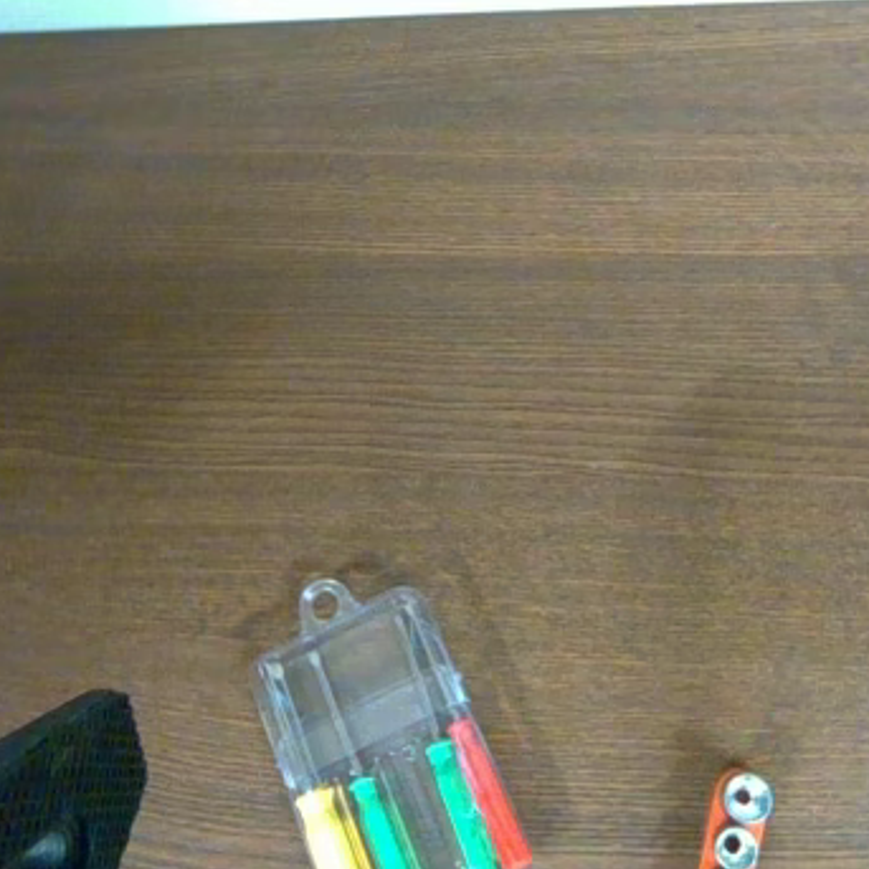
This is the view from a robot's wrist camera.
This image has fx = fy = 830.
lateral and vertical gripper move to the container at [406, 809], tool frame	Left: 46mm and down: 179mm.
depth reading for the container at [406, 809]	298mm.
